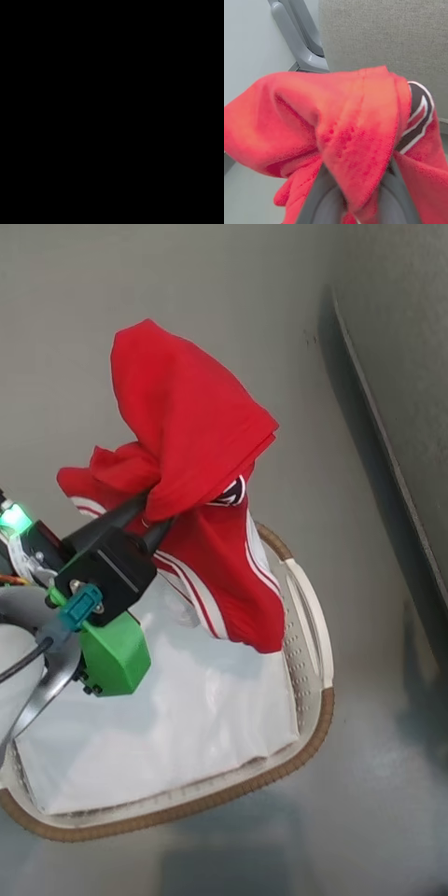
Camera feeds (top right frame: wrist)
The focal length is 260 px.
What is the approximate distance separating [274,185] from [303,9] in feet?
1.493

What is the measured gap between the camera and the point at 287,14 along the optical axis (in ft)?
2.173

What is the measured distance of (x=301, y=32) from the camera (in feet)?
2.385

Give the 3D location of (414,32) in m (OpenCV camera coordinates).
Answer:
(0.102, -0.103, 0.336)

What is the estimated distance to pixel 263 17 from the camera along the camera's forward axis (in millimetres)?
624

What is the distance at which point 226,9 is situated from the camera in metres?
0.547

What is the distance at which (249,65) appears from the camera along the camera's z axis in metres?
0.616

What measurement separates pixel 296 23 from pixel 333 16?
32.5cm

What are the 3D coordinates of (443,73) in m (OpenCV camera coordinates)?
(0.147, -0.053, 0.347)

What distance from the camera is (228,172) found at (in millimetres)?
636

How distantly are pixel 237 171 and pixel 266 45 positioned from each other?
311 mm

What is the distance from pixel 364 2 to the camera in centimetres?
36.1

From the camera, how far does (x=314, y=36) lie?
0.748m

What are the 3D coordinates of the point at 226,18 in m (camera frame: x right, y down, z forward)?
(-0.223, -0.192, 0.550)

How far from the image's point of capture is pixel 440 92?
0.376 m
